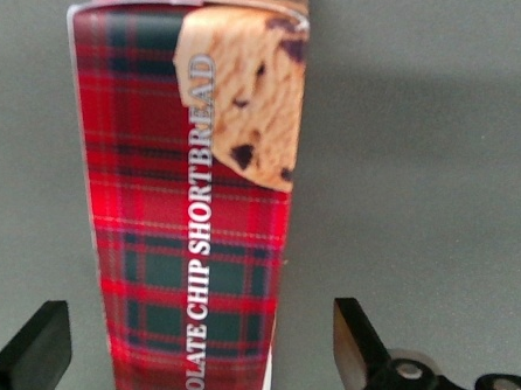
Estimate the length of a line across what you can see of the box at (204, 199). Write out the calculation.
Real size ≈ 3.6 cm
Edges: (89, 199), (291, 199)
Size in pixels = 291 - 89 = 202 px
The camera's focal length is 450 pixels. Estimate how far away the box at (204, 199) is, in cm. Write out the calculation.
Depth = focal length · real size / size in pixels = 450 · 3.6 / 202 = 8.0 cm
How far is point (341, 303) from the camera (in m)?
0.14
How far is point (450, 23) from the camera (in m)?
0.15
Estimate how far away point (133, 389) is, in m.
0.10
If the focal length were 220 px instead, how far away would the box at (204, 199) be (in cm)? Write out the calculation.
Depth = focal length · real size / size in pixels = 220 · 3.6 / 202 = 3.9 cm
